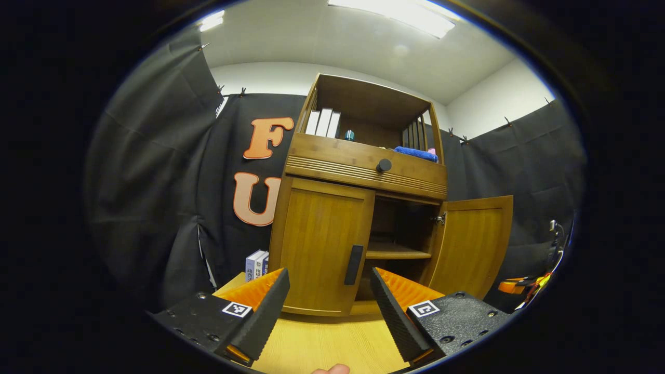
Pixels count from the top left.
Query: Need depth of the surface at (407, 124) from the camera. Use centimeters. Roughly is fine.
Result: The surface at (407, 124) appears at a camera distance of 87cm.
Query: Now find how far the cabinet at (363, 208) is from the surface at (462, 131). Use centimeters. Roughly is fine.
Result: Between the surface at (462, 131) and the cabinet at (363, 208), the distance is 229cm.
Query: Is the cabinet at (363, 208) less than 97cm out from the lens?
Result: Yes
